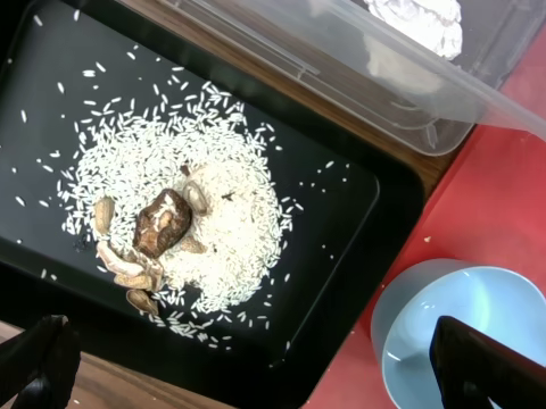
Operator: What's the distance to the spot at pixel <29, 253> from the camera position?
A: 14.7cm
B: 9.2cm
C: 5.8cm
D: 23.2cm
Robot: D
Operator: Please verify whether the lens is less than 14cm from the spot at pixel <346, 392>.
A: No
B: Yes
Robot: A
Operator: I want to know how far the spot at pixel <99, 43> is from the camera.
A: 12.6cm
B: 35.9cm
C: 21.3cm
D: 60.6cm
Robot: C
